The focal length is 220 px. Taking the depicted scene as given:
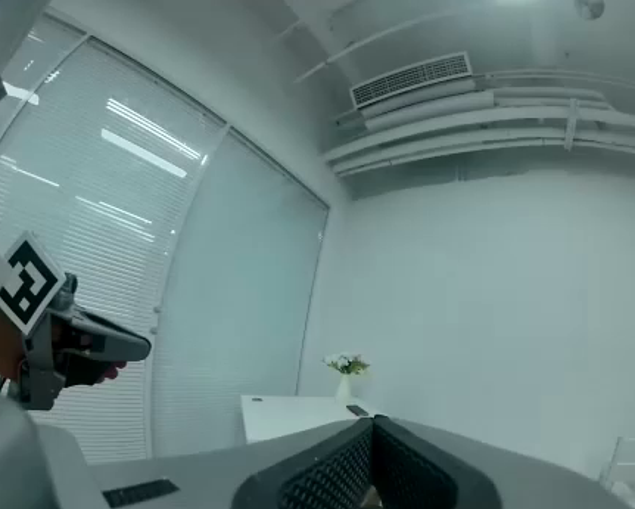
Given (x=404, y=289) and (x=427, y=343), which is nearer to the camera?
(x=427, y=343)

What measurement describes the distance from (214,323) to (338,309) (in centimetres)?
108.9

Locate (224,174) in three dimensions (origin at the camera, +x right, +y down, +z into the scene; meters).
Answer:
(-0.610, -0.525, 1.488)

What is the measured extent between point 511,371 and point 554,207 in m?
1.273

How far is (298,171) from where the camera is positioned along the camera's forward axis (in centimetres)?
192.4

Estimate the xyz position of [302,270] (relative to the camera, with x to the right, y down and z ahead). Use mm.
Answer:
(-125, 132, 1896)

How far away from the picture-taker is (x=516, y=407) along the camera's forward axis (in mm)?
783

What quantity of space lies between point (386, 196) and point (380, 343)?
1427 mm

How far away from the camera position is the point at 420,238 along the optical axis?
5.751 feet

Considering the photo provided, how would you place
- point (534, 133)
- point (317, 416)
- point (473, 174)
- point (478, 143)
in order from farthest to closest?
point (473, 174)
point (478, 143)
point (534, 133)
point (317, 416)

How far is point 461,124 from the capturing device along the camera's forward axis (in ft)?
4.516

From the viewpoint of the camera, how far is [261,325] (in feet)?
5.122

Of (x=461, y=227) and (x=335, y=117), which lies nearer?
(x=461, y=227)

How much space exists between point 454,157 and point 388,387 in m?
2.168

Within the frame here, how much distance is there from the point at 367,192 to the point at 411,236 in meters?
0.812

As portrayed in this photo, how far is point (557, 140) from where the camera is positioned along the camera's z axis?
3.343 feet

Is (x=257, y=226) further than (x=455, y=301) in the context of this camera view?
Yes

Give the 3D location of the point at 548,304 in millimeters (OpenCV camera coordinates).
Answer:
(1446, 239, 909)

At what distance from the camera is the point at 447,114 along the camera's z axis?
4.640ft

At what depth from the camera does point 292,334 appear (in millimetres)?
1743

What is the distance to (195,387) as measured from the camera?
45.71 inches

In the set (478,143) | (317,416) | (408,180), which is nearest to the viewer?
(317,416)

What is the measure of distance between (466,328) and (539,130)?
5.161 ft
